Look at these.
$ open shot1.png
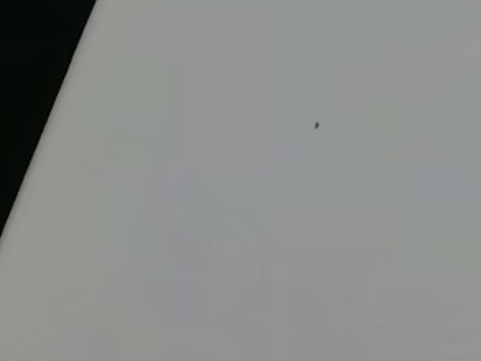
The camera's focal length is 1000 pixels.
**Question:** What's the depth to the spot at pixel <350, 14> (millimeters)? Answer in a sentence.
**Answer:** I'd say 567 millimetres.

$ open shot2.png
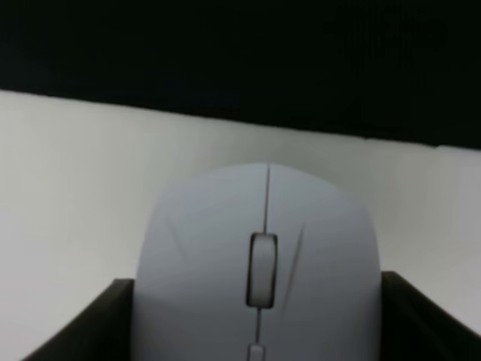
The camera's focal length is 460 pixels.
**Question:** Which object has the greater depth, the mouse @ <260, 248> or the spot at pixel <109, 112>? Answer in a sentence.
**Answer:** It's the spot at pixel <109, 112>.

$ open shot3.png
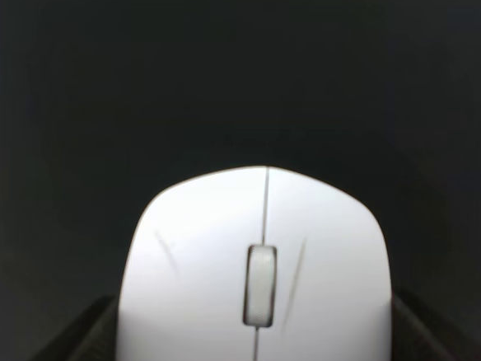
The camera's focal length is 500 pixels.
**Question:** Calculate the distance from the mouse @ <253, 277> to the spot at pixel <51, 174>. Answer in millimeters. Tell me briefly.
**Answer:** 86 millimetres or so.

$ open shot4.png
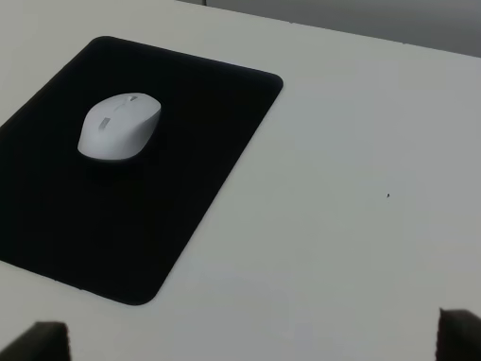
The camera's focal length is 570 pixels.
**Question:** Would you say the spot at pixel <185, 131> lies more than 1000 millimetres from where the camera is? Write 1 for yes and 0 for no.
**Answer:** 0

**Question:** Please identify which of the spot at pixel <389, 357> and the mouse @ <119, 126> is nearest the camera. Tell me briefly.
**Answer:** The spot at pixel <389, 357>, it seems.

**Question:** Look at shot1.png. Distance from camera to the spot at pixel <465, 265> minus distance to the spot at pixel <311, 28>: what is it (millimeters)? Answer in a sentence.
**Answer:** I'd say -104 millimetres.

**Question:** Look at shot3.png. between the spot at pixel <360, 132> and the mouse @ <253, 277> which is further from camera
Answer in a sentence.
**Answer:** The spot at pixel <360, 132> is the more distant one.

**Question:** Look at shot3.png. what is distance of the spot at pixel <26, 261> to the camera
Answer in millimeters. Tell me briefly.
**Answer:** Roughly 165 millimetres from the viewpoint.

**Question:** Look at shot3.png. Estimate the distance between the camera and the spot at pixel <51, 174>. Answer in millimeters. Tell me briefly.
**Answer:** 164 millimetres.

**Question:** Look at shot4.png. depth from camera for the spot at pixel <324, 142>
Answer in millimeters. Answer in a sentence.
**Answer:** That's 551 millimetres.

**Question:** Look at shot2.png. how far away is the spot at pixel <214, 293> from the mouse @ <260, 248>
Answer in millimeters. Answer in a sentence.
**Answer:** I'd say 14 millimetres.

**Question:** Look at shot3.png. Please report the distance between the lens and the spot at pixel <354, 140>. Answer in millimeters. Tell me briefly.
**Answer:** Roughly 172 millimetres from the viewpoint.

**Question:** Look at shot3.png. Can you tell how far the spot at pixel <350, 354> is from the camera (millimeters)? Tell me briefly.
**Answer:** Somewhere near 110 millimetres.

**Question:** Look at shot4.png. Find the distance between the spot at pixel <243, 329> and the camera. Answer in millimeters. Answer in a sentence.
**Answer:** It's roughly 420 millimetres from the lens.

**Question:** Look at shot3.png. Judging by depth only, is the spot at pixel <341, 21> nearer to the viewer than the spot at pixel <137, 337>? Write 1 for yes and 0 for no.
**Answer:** 0

